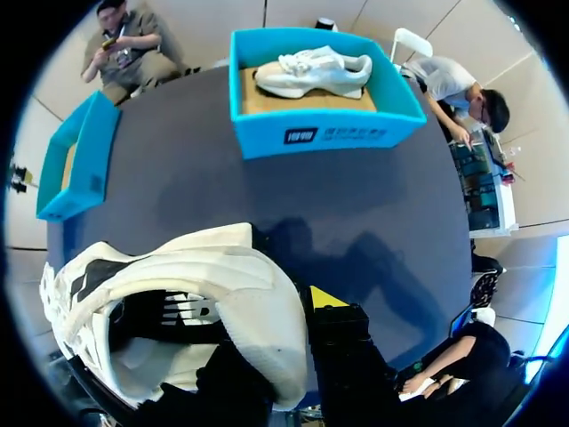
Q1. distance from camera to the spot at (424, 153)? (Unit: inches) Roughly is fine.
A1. 17 inches

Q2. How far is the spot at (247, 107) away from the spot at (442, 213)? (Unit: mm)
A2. 593 millimetres

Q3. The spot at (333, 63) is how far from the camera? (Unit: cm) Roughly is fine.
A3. 29 centimetres

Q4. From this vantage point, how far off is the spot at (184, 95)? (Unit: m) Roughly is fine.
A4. 0.35 metres

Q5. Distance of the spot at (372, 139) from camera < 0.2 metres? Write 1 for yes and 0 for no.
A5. 0

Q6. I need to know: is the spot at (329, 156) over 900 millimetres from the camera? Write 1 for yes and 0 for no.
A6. 0

